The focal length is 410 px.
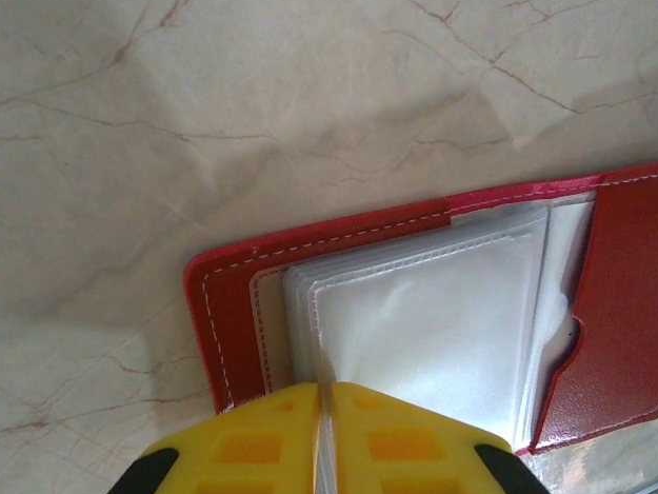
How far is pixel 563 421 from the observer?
0.138 metres

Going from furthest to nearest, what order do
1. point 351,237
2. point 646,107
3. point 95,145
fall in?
point 646,107 → point 351,237 → point 95,145

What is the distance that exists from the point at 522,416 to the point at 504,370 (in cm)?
2.8

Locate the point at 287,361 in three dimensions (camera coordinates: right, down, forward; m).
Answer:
(-0.009, 0.025, 0.091)

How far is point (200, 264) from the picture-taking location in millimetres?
76

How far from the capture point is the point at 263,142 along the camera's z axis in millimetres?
73

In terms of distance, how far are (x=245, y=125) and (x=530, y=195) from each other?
69 mm

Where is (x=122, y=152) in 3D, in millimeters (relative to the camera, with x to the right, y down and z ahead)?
(-33, -15, 65)

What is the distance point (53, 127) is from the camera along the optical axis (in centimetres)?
6.0

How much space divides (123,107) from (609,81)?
0.343 ft

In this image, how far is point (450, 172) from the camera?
0.091 metres

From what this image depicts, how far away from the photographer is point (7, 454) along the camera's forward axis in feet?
0.261

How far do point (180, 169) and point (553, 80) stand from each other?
0.265 ft

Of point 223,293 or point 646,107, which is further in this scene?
point 646,107

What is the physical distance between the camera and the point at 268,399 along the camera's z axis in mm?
79

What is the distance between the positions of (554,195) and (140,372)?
10.2cm

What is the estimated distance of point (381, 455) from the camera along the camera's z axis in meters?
0.067

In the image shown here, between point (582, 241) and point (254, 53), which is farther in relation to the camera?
point (582, 241)

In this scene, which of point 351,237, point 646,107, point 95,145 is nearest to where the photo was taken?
point 95,145

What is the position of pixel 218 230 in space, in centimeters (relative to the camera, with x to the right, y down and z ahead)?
(-2.1, -0.3, 7.6)

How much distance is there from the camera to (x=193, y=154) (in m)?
0.069
